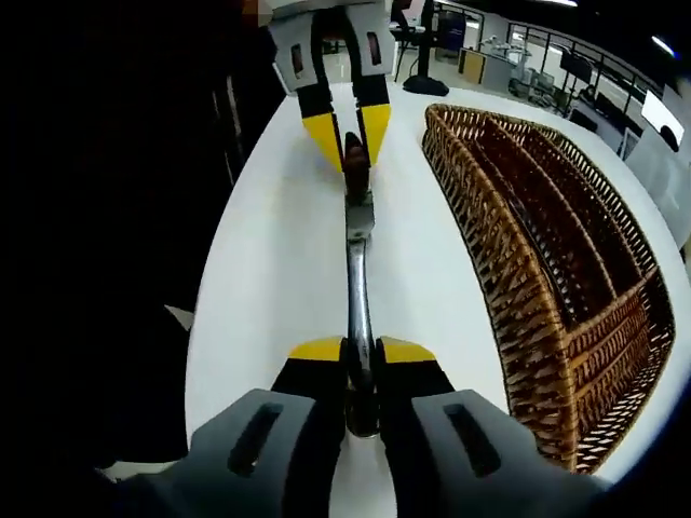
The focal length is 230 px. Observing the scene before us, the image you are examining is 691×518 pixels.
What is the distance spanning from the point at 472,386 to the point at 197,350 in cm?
17.7

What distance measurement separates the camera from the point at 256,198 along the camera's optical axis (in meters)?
0.201

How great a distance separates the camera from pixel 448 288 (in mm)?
141

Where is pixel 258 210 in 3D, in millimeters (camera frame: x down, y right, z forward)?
(-27, -89, 190)

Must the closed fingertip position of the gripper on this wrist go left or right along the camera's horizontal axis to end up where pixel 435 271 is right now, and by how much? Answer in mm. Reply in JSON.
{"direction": "right", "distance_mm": 42}

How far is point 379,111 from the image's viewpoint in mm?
139

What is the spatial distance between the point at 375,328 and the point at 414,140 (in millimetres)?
227

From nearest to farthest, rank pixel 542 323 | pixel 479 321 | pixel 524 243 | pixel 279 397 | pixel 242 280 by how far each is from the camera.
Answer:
pixel 279 397, pixel 542 323, pixel 524 243, pixel 479 321, pixel 242 280

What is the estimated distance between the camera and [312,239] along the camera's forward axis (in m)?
0.169

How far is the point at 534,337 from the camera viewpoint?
3.21 inches

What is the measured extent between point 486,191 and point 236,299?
0.598 feet

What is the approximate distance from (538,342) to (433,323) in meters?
0.066

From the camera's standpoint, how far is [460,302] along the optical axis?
0.439 feet

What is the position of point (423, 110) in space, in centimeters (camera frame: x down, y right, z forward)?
(-21.8, 11.1, 32.7)

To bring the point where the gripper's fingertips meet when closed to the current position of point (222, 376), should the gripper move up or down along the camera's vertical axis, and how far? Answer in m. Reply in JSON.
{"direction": "down", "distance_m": 0.030}

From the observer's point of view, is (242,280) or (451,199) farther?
(451,199)

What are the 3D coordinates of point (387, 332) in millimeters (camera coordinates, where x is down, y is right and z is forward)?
(54, 17, 125)

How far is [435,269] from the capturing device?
0.493ft

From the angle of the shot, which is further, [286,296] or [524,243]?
[286,296]

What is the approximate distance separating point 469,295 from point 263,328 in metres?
0.135

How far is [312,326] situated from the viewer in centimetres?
12.9

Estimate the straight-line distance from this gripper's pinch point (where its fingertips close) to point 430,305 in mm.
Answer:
38

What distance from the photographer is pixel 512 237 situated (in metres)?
0.107

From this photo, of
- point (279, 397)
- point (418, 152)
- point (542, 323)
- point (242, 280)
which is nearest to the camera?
point (279, 397)

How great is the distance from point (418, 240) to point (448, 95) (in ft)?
1.404

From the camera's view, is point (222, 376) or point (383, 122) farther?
point (383, 122)

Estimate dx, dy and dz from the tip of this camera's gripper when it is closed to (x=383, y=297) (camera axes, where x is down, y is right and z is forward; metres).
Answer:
(-0.020, 0.005, 0.012)
